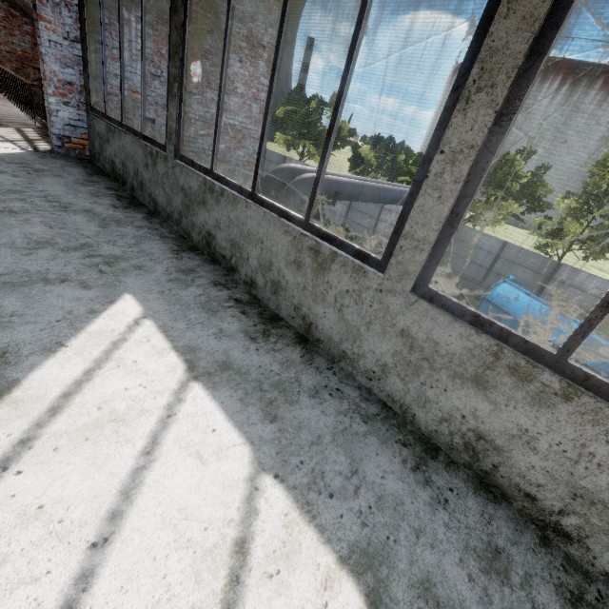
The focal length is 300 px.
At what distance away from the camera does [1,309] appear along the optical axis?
77.7 inches

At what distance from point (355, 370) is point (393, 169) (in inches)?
1168

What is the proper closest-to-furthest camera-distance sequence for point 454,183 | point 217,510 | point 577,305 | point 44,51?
point 217,510 < point 454,183 < point 44,51 < point 577,305

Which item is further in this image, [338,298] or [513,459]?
[338,298]

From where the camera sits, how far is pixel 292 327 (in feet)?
8.77

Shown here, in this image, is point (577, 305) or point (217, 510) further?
point (577, 305)

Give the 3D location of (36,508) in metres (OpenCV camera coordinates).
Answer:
(-1.02, 0.78, 1.17)

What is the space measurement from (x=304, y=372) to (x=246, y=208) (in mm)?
1601

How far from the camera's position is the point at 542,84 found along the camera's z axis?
61188 millimetres

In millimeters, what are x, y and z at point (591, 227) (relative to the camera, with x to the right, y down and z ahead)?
(19300, -5153, 20484)

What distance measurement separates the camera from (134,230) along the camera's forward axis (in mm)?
3535

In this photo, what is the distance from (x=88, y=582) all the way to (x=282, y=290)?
6.73ft

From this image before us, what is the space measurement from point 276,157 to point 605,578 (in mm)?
32468

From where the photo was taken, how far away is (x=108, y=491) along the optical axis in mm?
1274

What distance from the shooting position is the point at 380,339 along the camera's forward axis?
2100 millimetres

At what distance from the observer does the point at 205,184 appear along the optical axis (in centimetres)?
322

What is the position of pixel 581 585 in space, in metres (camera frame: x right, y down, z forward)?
(1.32, 1.34, 1.45)

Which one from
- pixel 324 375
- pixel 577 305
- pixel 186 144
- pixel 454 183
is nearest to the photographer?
pixel 454 183

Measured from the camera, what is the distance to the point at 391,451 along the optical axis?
1821mm

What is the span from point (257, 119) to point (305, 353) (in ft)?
24.1

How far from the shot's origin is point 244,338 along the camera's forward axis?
2.37 m

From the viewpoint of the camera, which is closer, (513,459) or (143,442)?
(143,442)

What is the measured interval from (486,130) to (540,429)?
151cm
